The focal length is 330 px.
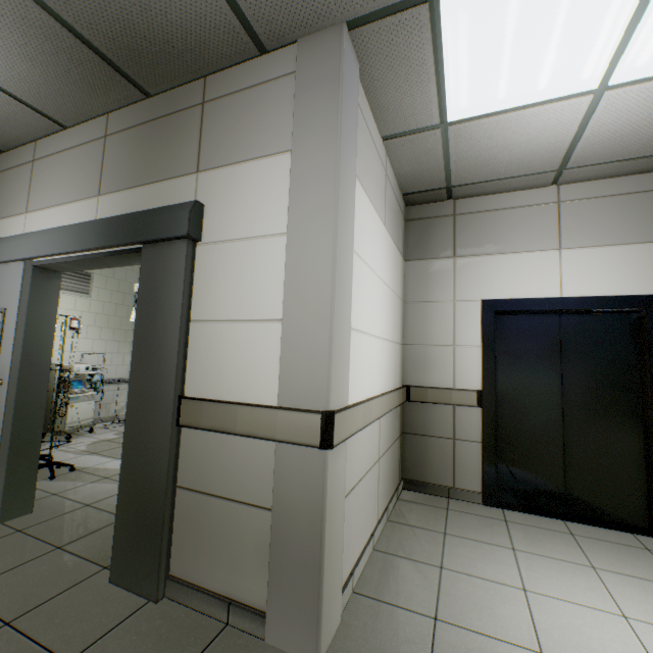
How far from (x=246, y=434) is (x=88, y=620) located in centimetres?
125

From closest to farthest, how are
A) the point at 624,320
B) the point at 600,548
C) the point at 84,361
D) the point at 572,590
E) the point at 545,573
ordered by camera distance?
1. the point at 572,590
2. the point at 545,573
3. the point at 600,548
4. the point at 624,320
5. the point at 84,361

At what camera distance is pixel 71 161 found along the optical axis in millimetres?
2766

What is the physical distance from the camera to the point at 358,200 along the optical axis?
7.16 ft

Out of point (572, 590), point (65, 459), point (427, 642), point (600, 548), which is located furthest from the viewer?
point (65, 459)

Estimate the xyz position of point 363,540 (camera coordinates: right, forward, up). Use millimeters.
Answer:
(261, 2291, -1500)

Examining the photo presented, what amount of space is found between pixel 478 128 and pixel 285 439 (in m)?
2.75

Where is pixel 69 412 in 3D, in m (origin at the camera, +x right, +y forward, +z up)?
(-3.98, 5.07, -1.34)

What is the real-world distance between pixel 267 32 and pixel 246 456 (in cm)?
244

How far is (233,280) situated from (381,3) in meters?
1.68

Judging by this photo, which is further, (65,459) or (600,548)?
(65,459)

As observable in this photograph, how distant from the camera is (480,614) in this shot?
1.85 meters

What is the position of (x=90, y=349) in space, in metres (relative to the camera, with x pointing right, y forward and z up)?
(-4.43, 6.12, -0.43)

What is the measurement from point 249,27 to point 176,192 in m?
1.06

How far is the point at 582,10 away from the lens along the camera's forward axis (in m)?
1.72

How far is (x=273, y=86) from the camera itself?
201 centimetres

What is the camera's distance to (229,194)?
2.06m

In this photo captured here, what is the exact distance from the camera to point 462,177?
130 inches

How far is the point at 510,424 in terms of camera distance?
341 centimetres

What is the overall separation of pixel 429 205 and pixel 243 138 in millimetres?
2525

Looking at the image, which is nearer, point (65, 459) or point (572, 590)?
point (572, 590)

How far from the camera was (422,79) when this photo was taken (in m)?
2.18

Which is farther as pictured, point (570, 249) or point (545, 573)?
point (570, 249)
